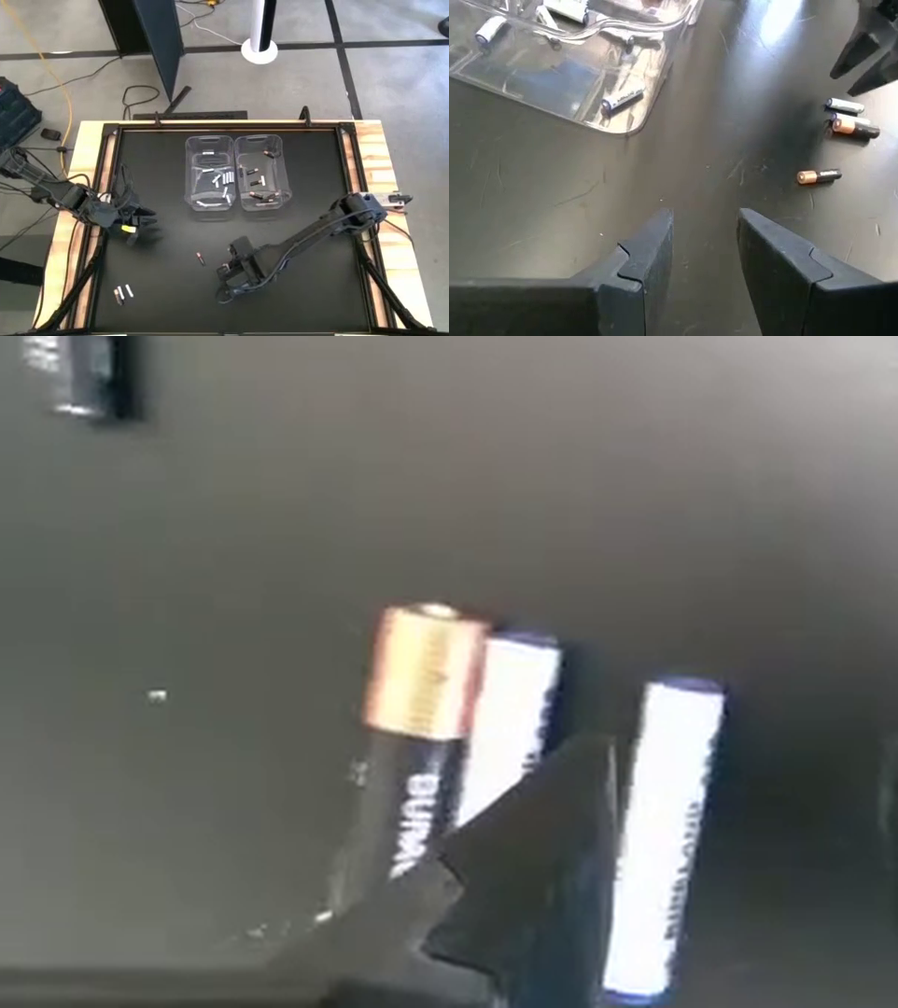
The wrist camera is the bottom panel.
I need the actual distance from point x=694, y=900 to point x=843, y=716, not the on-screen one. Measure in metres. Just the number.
0.03

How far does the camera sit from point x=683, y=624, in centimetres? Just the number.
13

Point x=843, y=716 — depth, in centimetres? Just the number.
12

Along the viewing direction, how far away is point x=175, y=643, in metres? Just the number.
0.15

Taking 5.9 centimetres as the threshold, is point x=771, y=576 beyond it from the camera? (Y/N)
Y

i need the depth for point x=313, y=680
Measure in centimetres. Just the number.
14

